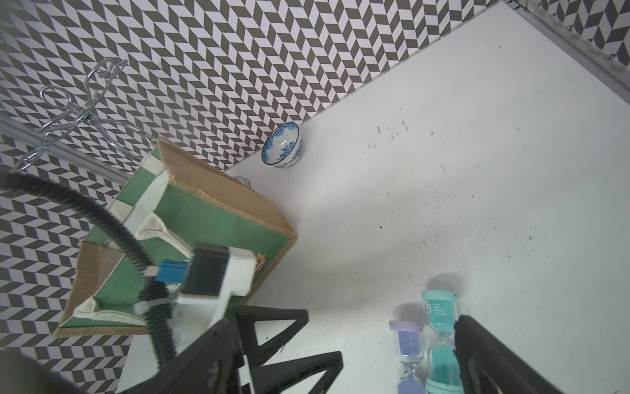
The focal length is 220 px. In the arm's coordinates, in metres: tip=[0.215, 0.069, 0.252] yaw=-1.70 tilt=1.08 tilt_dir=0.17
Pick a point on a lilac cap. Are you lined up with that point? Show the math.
Lilac cap: at (397, 324)
Spot straight below the gripper: (425, 342)
Offset right in the picture ≈ -0.030 m
Offset up in the picture ≈ 0.018 m
Picture right, in the arm's axes = (cos(yaw), sin(yaw)) = (cos(-1.70), sin(-1.70)) = (-0.129, -0.992)
Picture up, in the arm's axes = (-sin(yaw), cos(yaw)) = (0.992, -0.129)
Move = offset right × picture right + offset up × picture up = -0.030 × (-0.129, -0.992) + 0.018 × (0.992, -0.129) = (0.022, 0.027) m
Target = tip + move = (0.215, 0.069) + (0.022, 0.027) = (0.237, 0.096) m
Length of the move = √(0.022² + 0.027²) = 0.035 m
Lined up (within 0.02 m)? 0.035 ≥ 0.02, so no
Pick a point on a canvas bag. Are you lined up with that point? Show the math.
Canvas bag: at (180, 204)
Spot straight below the gripper: (425, 342)
Offset right in the picture ≈ -0.259 m
Offset up in the picture ≈ 0.151 m
Picture right, in the arm's axes = (cos(yaw), sin(yaw)) = (cos(-1.70), sin(-1.70)) = (-0.129, -0.992)
Picture up, in the arm's axes = (-sin(yaw), cos(yaw)) = (0.992, -0.129)
Move = offset right × picture right + offset up × picture up = -0.259 × (-0.129, -0.992) + 0.151 × (0.992, -0.129) = (0.183, 0.237) m
Target = tip + move = (0.215, 0.069) + (0.183, 0.237) = (0.398, 0.306) m
Length of the move = √(0.183² + 0.237²) = 0.299 m
Lined up (within 0.02 m)? 0.299 ≥ 0.02, so no
